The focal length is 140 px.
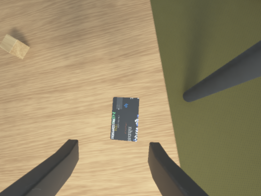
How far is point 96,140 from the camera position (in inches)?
10.61

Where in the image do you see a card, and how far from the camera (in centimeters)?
[124,118], 27.0 centimeters

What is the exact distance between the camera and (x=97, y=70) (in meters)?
0.293

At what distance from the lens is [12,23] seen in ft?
1.101

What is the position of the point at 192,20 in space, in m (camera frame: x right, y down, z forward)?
(0.480, -0.605, 1.149)

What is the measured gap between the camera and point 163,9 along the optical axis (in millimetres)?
1189

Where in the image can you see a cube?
(14, 46)

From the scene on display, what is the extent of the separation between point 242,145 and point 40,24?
1280 mm

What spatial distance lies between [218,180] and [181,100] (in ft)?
1.967

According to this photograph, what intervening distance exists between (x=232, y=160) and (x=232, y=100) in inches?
16.32

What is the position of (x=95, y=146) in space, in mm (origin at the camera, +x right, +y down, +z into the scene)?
(-74, 99, 268)

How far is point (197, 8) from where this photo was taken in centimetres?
116.0

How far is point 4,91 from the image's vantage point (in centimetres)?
30.8

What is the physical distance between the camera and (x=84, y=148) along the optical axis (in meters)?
0.269

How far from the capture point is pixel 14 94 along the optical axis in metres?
0.304
